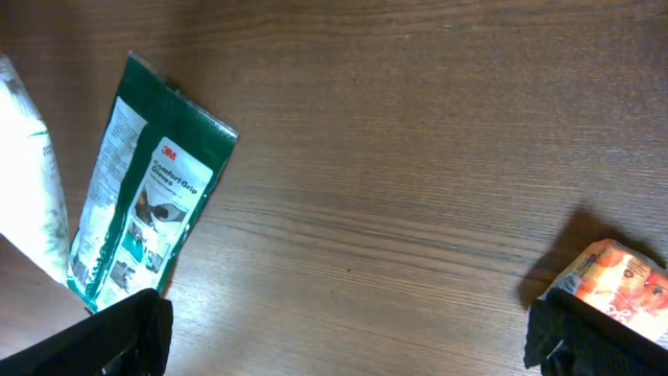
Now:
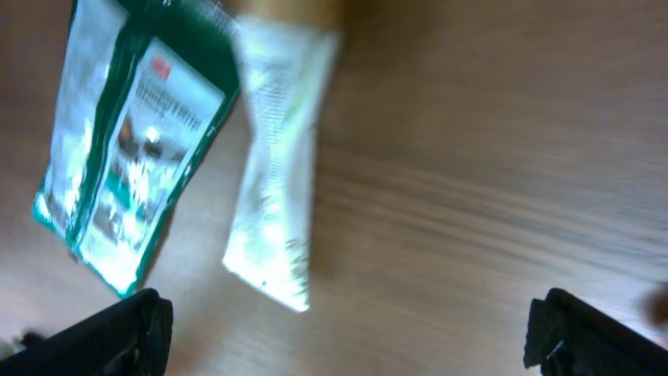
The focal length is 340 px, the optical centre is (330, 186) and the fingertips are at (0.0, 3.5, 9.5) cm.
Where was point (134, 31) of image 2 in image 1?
[151, 132]
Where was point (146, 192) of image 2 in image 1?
[155, 247]
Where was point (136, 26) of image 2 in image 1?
[152, 129]
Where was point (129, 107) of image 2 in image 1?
[145, 184]
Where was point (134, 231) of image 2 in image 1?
[143, 280]
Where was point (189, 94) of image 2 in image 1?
[188, 172]
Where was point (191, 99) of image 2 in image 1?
[190, 176]
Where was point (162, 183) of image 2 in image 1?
[167, 239]
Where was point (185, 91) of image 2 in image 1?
[185, 170]
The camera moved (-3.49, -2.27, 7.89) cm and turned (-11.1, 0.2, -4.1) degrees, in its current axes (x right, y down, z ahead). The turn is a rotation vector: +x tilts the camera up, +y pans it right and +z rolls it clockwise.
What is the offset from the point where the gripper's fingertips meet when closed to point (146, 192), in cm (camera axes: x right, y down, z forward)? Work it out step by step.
Same point in image 1: (155, 247)
Lens distortion: small
Without the rotation = (155, 247) rotated by (11.1, -0.2, 4.1) degrees = (154, 168)
Disparity in y = 168 - 192 = -24 px
Pixels from centre = 168 - 186 = -18 px
Depth = (focal length · move down - pixels from centre · move ahead) / disparity = (340 · (-2.27) - (-18) · 7.89) / (-24) = (-771.8 - (-142.02)) / (-24) = -629.78 / (-24) = 26.2 cm
Right of the camera = (x - centre x) · depth / focal length = (146 - 330) · 26.2 / 340 = -14.2 cm
Down from the camera = (y - centre y) · depth / focal length = (192 - 186) · 26.2 / 340 = 0.5 cm
From the fingertips = (right, down, depth) - fingertips = (-14.2, 0.5, 26.2) - (0.0, 3.5, 9.5) = (-14.2, -3.0, 16.7) cm
Would the fingertips close on that exact spot? no
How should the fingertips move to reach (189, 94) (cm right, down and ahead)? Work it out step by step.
Same point in image 1: (188, 172)
Lens distortion: small
Without the rotation = (188, 172) rotated by (11.1, -0.2, 4.1) degrees = (186, 94)
Disparity in x = 186 - 189 = -3 px, too small to triangulate
Estimated depth ≈ 22.6 cm
Right of the camera ≈ -9.5 cm
Down from the camera ≈ -6.2 cm
From the fingertips = (right, down, depth) - fingertips = (-9.5, -6.2, 22.6) - (0.0, 3.5, 9.5) = (-9.5, -9.7, 13.1) cm
Would the fingertips close on that exact spot? no
